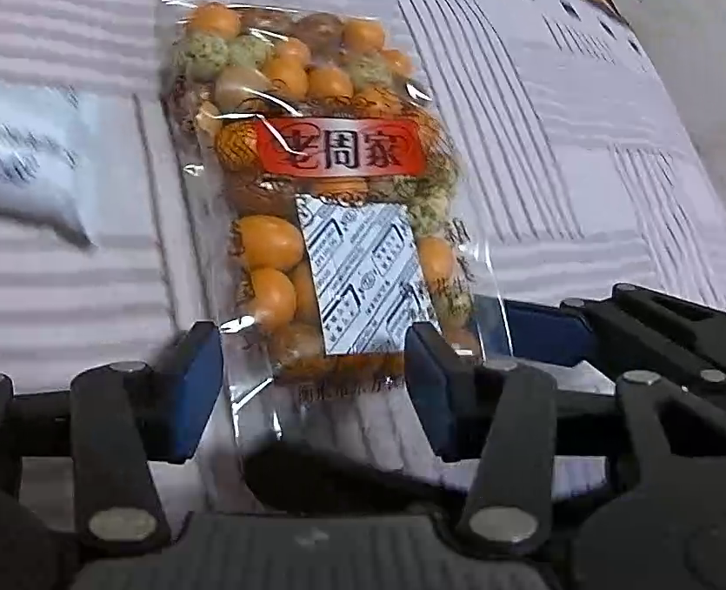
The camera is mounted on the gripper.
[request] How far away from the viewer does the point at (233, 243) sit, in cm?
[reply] The picture puts the point at (233, 243) at a depth of 17.4 centimetres.
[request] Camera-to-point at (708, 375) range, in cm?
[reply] From where the picture was taken, the point at (708, 375) is about 15.7 centimetres away.
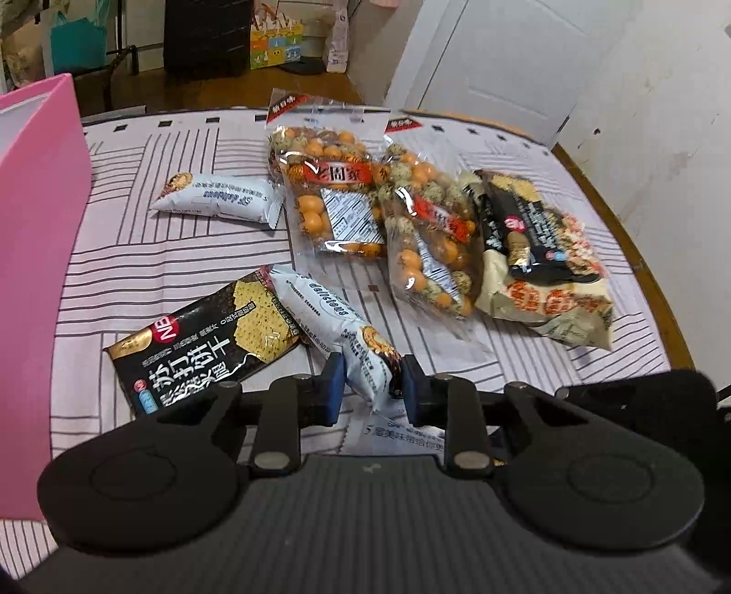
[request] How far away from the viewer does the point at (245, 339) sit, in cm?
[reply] The picture puts the point at (245, 339) at a depth of 18.1 centimetres.
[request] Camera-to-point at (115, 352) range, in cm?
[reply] From where the picture was taken, the point at (115, 352) is about 15.3 centimetres away.
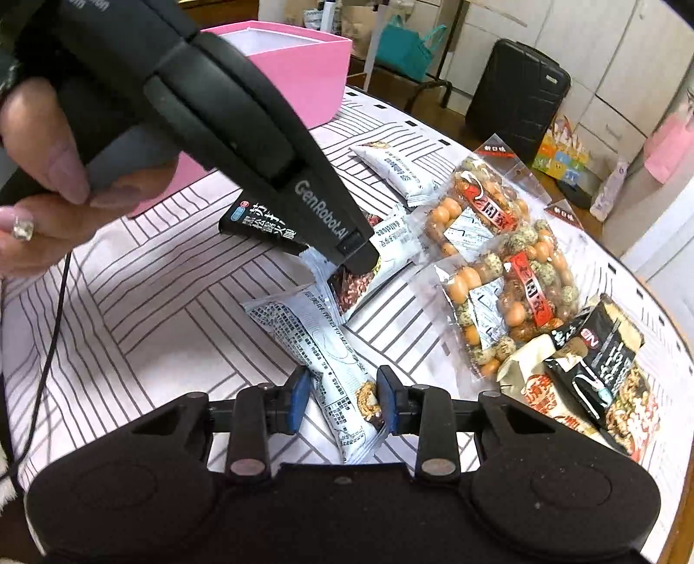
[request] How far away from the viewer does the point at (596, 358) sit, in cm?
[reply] The picture puts the point at (596, 358) at a depth of 16.3 centimetres.
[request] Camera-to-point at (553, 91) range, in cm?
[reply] From where the picture was taken, the point at (553, 91) is about 89.7 centimetres away.
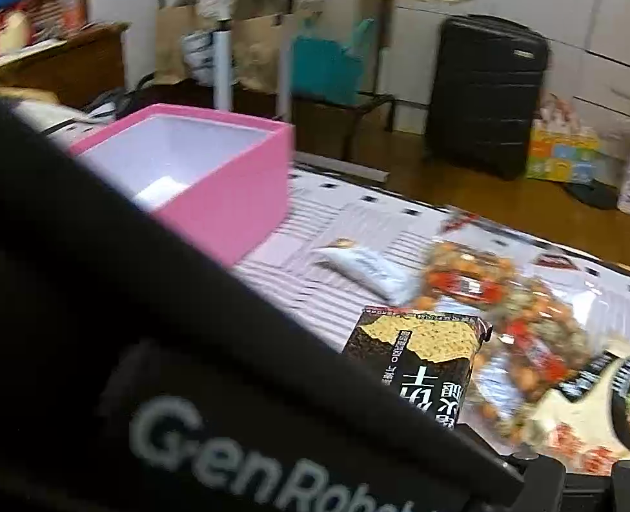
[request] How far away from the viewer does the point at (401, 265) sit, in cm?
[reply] The picture puts the point at (401, 265) at a depth of 47.1 centimetres.
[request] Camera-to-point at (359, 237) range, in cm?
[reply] From where the picture was taken, the point at (359, 237) is about 50.7 centimetres away.
